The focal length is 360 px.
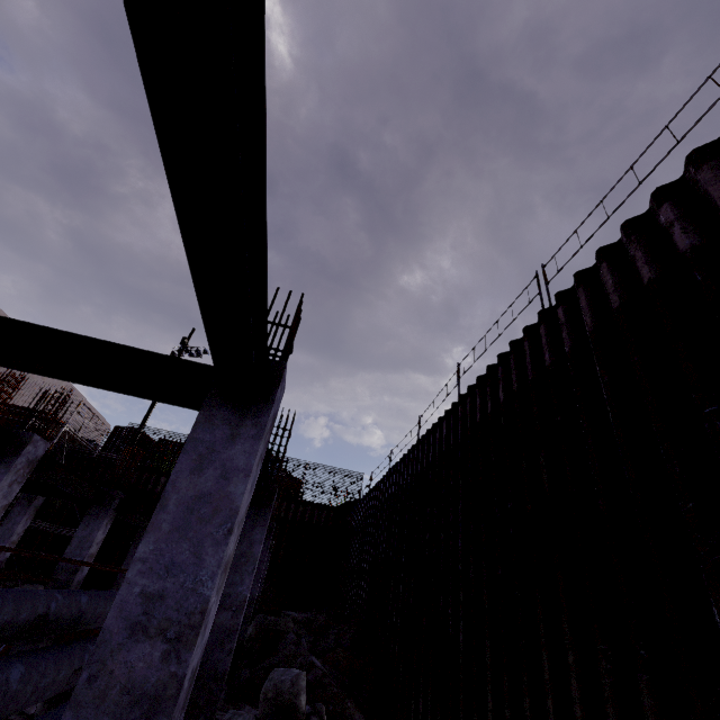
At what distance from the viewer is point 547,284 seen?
7.27 meters

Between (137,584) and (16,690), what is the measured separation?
4.20 meters

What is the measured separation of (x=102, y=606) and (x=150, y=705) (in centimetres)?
748

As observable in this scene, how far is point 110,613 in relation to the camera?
93.4 inches

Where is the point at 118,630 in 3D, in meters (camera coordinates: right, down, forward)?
(-1.57, 1.76, 2.34)

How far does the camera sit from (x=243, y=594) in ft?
21.7

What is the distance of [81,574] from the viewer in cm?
1038

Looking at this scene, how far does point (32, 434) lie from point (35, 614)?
137 inches

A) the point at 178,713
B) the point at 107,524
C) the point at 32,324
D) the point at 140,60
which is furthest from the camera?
the point at 107,524

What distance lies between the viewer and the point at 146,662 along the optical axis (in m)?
2.29

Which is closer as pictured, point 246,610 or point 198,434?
point 198,434

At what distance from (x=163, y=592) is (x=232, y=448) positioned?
3.52 ft

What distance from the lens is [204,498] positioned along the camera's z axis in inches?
112

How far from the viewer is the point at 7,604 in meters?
4.86

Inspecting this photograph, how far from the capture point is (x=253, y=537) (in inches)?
281

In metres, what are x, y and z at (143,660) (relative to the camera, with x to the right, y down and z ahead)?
(-1.37, 1.91, 2.28)

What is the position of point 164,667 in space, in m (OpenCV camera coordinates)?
(-1.24, 1.95, 2.29)

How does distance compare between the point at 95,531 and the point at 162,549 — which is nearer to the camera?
the point at 162,549

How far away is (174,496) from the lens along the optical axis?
281 centimetres

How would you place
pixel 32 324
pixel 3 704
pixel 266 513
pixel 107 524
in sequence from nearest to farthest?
pixel 32 324, pixel 3 704, pixel 266 513, pixel 107 524

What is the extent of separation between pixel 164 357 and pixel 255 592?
1006 centimetres

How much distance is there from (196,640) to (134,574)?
24.4 inches
